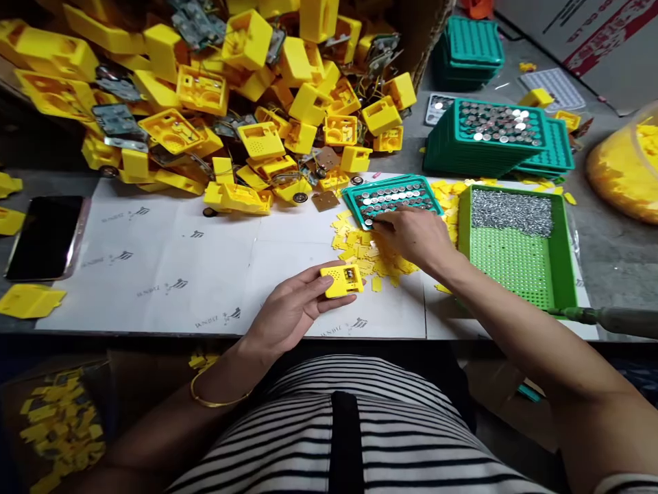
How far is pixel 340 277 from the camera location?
0.803ft

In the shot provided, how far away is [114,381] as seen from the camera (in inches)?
20.15

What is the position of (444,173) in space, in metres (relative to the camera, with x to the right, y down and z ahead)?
(0.196, -0.165, 0.365)

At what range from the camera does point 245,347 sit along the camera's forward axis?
212mm

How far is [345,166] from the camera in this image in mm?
328

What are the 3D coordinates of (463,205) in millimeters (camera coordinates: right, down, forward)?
(211, -85, 334)

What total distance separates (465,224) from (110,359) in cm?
80.2

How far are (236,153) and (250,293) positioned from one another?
0.264 metres

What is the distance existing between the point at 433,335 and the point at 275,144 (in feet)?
1.267

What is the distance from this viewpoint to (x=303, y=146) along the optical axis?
285 mm

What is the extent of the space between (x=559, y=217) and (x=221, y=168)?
19.44 inches

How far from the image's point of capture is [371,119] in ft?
1.000

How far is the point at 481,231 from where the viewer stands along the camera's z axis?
32.2 cm

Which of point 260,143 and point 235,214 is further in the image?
point 235,214

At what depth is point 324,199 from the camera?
1.127 feet

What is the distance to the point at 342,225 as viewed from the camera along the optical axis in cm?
34.0

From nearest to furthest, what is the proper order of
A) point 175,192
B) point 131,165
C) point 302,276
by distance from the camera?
1. point 302,276
2. point 131,165
3. point 175,192

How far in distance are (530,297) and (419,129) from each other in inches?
16.08

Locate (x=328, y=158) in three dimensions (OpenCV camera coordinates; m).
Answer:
(0.001, -0.169, 0.319)

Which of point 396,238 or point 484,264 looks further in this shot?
point 484,264

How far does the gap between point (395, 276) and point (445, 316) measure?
3.99 inches

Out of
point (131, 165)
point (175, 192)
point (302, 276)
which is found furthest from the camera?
point (175, 192)

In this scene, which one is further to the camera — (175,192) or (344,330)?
(175,192)
